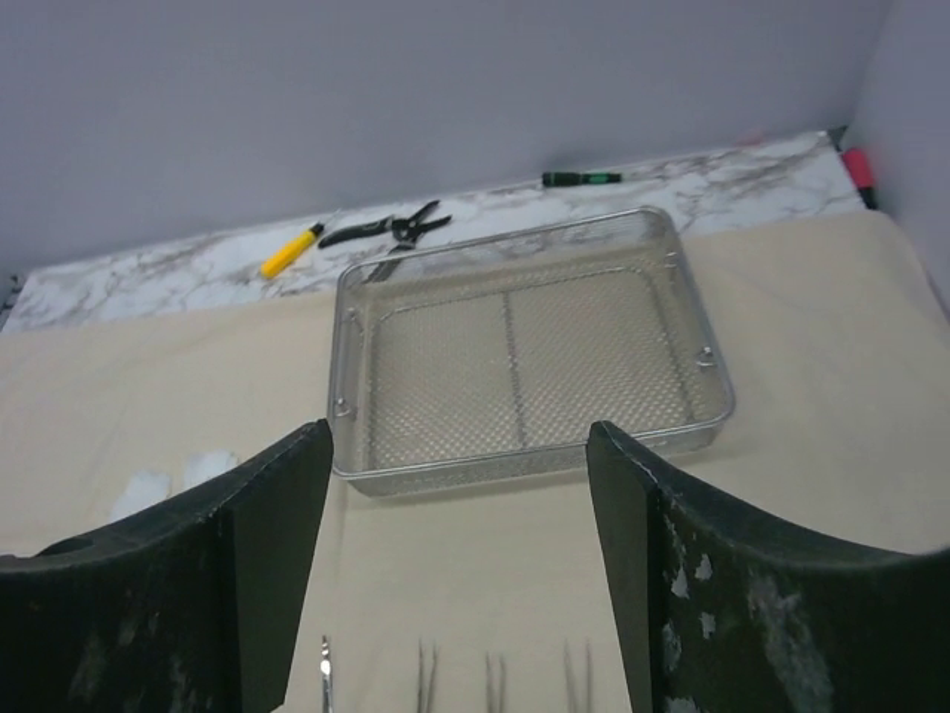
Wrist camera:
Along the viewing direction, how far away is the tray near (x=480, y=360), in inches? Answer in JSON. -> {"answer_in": 24.0}
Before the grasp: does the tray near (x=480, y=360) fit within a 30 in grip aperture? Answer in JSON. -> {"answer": true}
